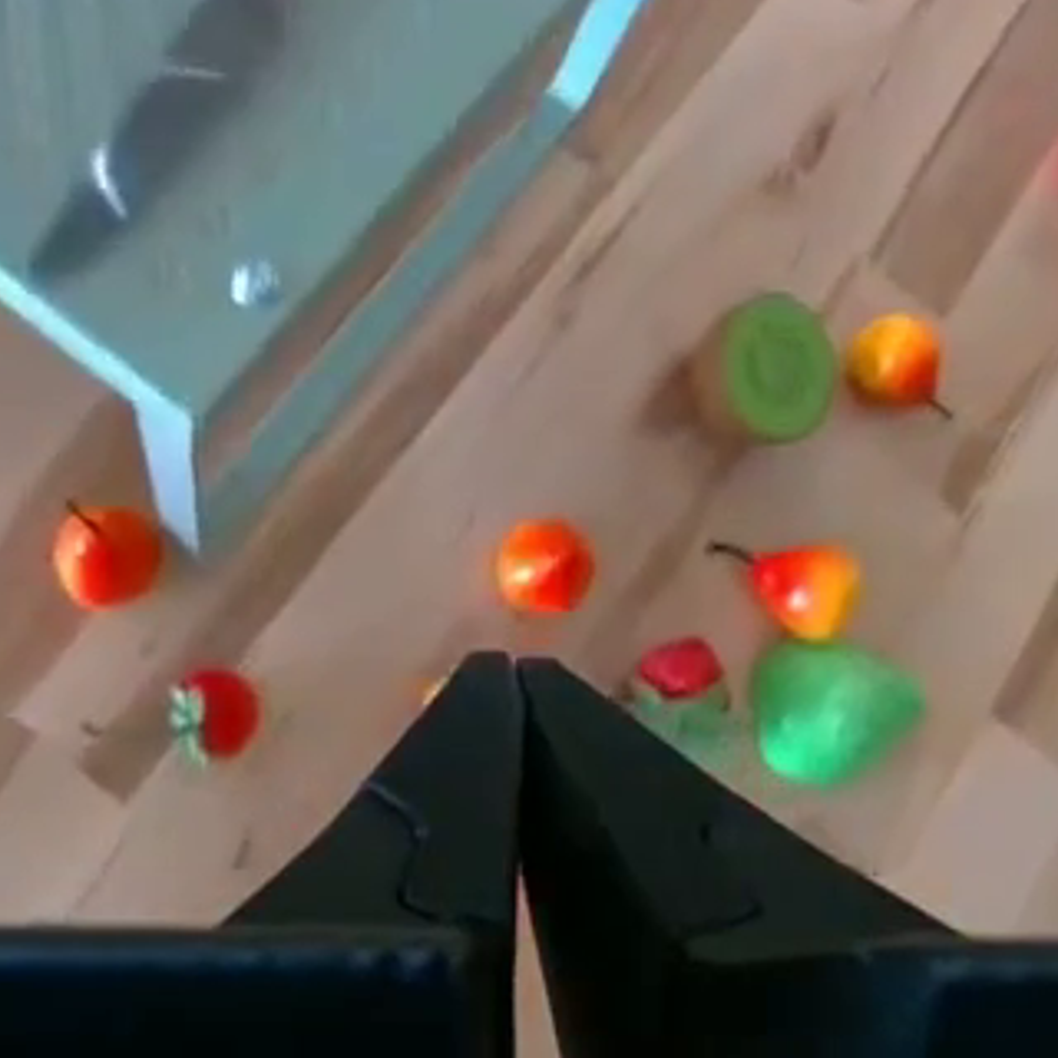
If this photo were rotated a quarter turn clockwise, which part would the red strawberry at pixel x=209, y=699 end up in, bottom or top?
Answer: top
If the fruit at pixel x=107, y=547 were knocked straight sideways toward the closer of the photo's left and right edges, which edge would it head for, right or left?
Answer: left
